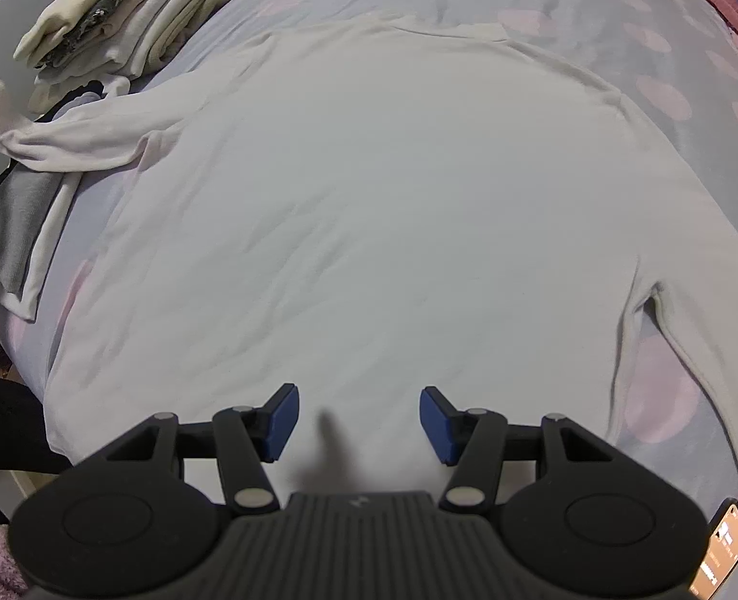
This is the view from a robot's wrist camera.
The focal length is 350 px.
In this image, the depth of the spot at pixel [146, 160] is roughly 29 cm.
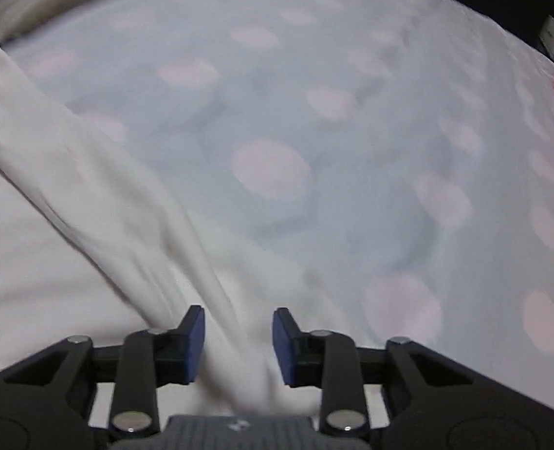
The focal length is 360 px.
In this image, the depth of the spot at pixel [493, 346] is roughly 27 cm.
